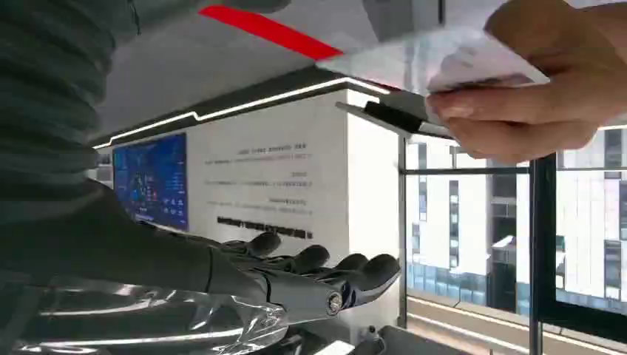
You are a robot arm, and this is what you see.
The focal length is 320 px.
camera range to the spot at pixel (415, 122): 1.045 m.
